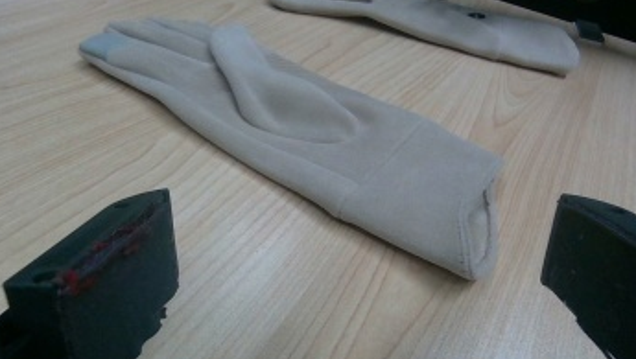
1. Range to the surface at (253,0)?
In this image, the depth of the surface at (253,0) is roughly 336 millimetres.
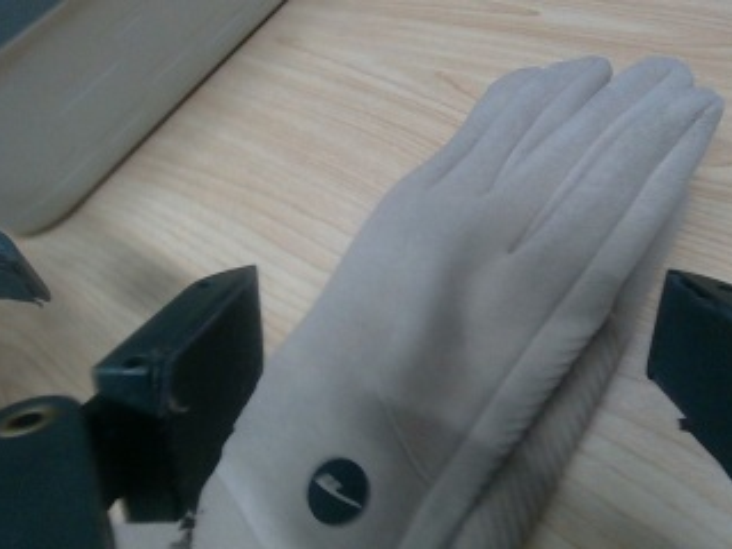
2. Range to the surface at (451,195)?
In this image, the depth of the surface at (451,195) is roughly 157 millimetres.
